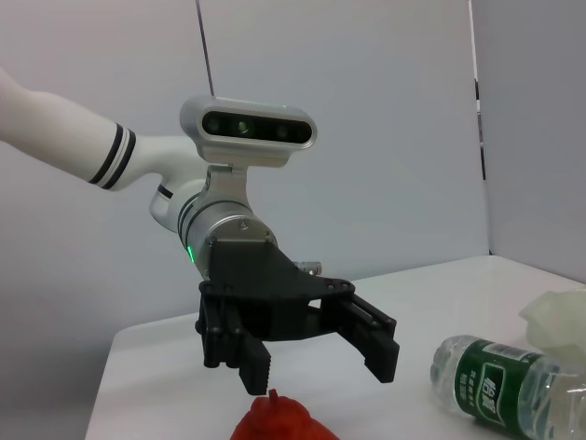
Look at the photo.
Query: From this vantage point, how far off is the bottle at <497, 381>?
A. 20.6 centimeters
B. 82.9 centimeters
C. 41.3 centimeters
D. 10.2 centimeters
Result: C.
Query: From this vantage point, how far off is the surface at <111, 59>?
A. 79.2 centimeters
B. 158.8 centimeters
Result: A.
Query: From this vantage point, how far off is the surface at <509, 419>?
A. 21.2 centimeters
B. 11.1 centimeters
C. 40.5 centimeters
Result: C.
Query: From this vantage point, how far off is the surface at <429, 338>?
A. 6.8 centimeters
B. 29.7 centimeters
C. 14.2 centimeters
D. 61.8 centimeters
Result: D.
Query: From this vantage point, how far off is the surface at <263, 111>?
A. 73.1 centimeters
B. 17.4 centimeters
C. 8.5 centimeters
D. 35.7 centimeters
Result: D.
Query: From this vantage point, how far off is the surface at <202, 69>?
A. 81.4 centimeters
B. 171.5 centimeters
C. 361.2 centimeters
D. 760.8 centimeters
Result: A.
